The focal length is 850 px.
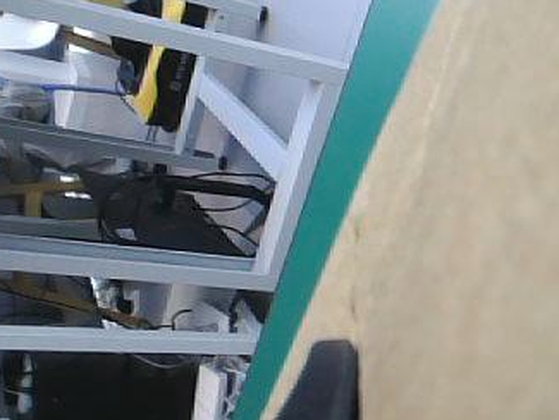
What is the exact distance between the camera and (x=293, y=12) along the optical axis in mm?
2918

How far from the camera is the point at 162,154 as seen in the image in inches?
127.15

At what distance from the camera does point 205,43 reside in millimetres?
2061

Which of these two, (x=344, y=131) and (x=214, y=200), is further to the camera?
(x=214, y=200)

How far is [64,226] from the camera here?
8.263 feet

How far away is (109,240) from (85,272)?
22.3 cm

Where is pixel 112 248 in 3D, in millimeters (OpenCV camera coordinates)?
(-435, 100, 2303)

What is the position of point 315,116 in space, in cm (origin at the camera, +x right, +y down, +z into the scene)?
(9.8, -25.7, 231.2)

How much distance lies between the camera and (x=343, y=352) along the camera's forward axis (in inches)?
4.34

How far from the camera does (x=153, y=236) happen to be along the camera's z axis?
248.0 cm

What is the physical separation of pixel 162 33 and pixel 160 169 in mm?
1316

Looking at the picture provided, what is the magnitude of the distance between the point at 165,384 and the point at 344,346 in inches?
97.58

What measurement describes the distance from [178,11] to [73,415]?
1.712 m

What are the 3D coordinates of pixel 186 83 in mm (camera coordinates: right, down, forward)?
(-381, -524, 3548)

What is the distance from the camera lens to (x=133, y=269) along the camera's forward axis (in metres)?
2.231

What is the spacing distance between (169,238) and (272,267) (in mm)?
322

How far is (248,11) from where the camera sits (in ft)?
10.479

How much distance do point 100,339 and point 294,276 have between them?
1.690 m

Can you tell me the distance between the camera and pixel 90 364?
7.916ft
